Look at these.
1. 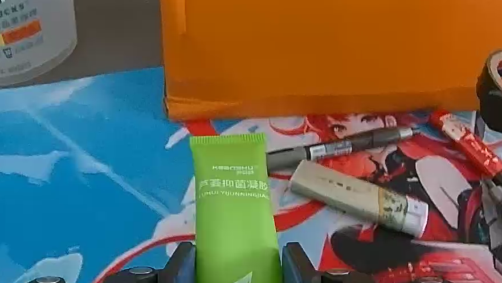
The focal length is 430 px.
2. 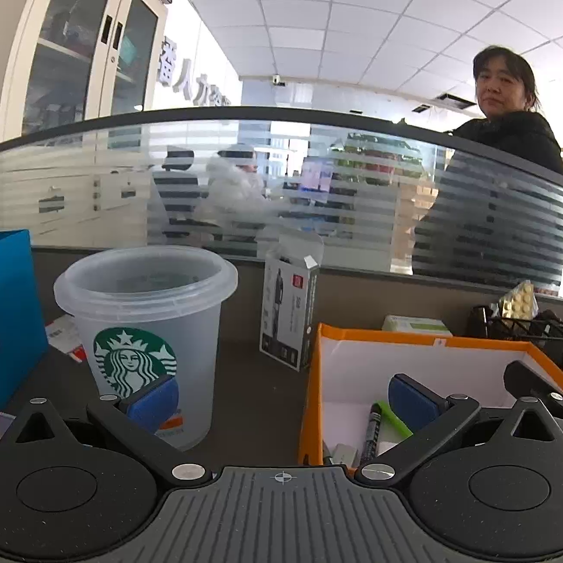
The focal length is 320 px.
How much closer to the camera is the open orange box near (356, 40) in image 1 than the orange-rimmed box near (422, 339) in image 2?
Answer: 3 in
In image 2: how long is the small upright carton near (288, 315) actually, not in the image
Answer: 7 in
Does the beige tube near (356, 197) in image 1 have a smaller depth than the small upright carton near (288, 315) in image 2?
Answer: yep
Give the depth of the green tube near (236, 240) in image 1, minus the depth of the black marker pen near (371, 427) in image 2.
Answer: -7 in
